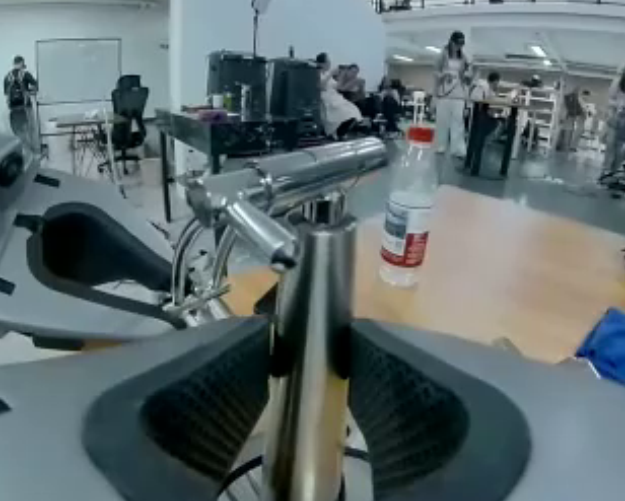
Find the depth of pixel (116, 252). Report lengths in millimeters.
169 millimeters
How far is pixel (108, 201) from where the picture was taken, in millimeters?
174 millimeters
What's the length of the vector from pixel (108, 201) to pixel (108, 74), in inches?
188 inches
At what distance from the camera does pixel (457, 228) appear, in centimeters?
63 centimeters
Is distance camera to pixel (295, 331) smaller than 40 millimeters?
No
